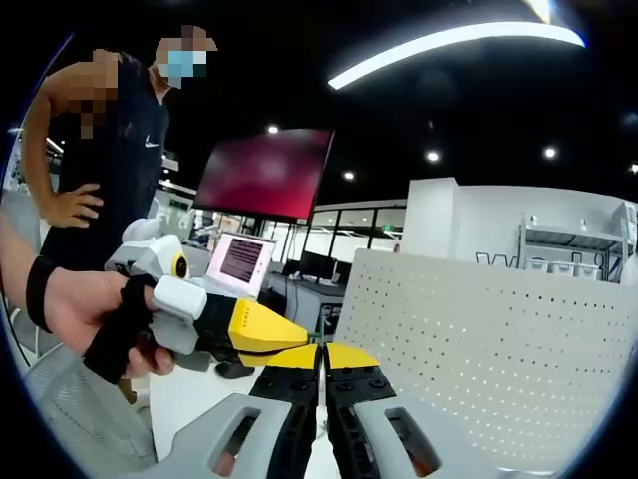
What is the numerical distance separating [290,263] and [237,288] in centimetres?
222.3

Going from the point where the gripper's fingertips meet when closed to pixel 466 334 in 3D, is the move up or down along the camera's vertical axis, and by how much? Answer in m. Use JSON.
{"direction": "down", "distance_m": 0.093}

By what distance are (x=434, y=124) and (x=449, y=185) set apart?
840 millimetres

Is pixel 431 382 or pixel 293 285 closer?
pixel 431 382

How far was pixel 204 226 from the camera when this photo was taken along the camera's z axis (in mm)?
4881

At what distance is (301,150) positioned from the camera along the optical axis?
2.182ft

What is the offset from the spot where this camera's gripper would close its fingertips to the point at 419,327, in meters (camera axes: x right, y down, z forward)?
(0.170, 0.096, 0.217)

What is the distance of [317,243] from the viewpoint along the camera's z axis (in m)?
5.17

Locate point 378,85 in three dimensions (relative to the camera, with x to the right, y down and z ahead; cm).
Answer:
(59.8, -173.3, 171.0)

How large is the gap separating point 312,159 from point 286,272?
7.941ft

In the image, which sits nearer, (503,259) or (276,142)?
(276,142)

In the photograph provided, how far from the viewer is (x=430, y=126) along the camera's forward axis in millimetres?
2068

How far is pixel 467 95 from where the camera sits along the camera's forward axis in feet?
4.49

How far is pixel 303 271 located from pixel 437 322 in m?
2.68

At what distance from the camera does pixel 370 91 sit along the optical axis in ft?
6.00

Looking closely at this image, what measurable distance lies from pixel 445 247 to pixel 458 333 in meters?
2.36

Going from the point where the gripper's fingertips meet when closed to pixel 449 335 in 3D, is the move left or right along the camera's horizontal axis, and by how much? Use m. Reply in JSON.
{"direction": "right", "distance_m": 0.210}

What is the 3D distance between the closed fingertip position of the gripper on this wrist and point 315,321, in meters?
2.21

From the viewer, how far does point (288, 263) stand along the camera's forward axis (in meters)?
2.97

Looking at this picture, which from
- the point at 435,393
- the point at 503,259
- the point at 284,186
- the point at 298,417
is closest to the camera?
the point at 298,417

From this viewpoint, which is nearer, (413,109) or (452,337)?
(452,337)

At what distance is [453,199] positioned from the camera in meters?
2.31

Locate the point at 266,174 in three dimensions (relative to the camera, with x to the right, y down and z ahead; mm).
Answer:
(-196, -256, 692)

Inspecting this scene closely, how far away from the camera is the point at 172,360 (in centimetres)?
10.3

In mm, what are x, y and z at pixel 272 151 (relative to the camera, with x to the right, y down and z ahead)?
(-184, -353, 706)

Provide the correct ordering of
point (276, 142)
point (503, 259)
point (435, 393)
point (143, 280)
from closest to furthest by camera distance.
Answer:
point (143, 280)
point (435, 393)
point (276, 142)
point (503, 259)

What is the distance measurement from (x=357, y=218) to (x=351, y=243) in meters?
0.58
